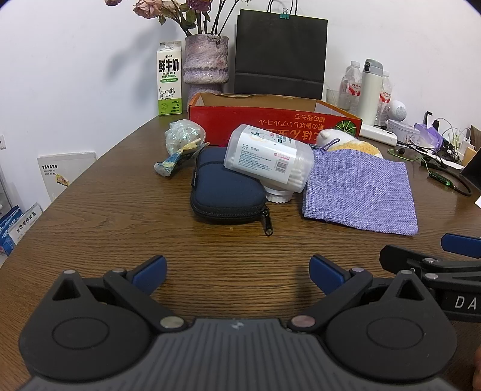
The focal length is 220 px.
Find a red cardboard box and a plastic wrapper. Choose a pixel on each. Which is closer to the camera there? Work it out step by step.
Red cardboard box: pixel (298, 118), depth ≈ 36.4 cm
Plastic wrapper: pixel (182, 132), depth ≈ 31.1 cm
Depths: 31.1 < 36.4
Closer to the camera: plastic wrapper
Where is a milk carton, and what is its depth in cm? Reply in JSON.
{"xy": [169, 60], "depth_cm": 53.3}
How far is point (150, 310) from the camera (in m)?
0.06
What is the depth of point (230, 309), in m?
0.14
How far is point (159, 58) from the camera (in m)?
0.52
